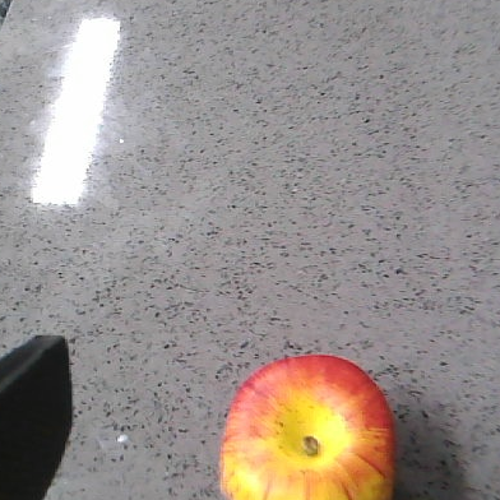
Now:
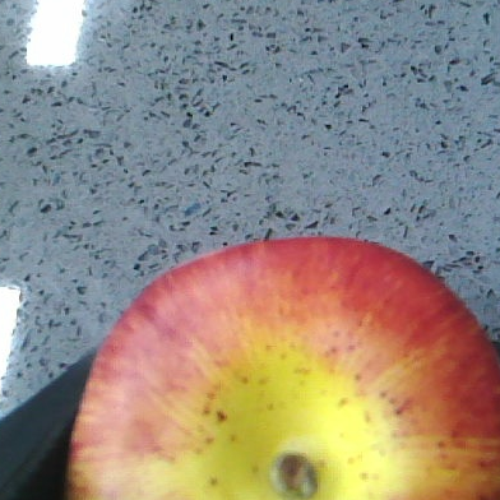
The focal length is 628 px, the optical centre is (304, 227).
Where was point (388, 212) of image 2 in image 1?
[348, 344]
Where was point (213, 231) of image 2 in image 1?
[256, 356]
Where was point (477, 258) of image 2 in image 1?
[395, 368]
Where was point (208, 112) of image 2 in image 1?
[251, 291]
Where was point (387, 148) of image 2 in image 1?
[347, 309]
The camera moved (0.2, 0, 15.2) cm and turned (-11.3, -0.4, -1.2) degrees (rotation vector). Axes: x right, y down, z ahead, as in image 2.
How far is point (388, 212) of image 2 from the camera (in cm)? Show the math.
In image 1: (348, 344)
Lens distortion: small
With the camera's turn undone = (348, 344) rotated by (11.3, 0.4, 1.2) degrees = (351, 220)
Shift in x = 351 - 388 = -37 px
Pixels from centre = 351 - 304 = 47 px
Depth = (focal length · move right - pixels from centre · move ahead) / shift = (628 · 0.2 - 47 · 15.2) / (-37) = (125.6 - 714.4) / (-37) = -588.8 / (-37) = 15.9 cm
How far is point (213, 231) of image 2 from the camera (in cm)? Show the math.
In image 1: (256, 356)
Lens distortion: small
With the camera's turn undone = (256, 356) rotated by (11.3, 0.4, 1.2) degrees = (260, 229)
Shift in x = 260 - 213 = 47 px
Pixels from centre = 260 - 304 = -44 px
Depth = (focal length · move right - pixels from centre · move ahead) / shift = (628 · 0.2 - (-44) · 15.2) / 47 = (125.6 - (-668.8)) / 47 = 794.4 / 47 = 16.9 cm
